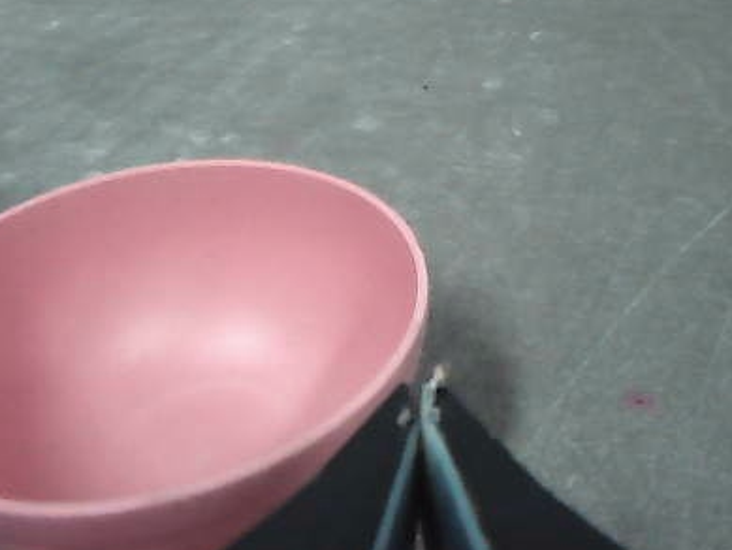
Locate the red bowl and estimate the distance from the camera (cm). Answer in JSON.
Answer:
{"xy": [153, 349], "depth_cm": 28.8}

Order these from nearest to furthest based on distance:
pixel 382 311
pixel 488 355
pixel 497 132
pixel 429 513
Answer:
1. pixel 429 513
2. pixel 382 311
3. pixel 488 355
4. pixel 497 132

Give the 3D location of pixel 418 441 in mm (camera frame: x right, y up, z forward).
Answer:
(7, -22, 113)

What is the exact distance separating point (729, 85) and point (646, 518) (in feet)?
1.063

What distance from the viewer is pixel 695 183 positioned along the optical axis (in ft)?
1.318

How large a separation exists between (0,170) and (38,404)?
233 millimetres

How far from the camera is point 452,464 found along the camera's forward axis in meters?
0.101

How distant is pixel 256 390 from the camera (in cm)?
28.4

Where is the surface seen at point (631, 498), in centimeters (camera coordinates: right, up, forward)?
(8.2, -6.9, 26.1)

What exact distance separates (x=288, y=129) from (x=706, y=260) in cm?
23.6

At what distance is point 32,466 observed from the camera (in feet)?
0.813

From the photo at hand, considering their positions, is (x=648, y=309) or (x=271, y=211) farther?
(x=648, y=309)

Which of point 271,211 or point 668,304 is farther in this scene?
point 668,304

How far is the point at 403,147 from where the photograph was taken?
17.74 inches

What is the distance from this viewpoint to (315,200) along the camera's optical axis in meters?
0.274

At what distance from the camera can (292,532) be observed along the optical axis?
0.286ft

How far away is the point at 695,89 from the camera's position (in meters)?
0.485

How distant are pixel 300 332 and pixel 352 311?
0.083ft
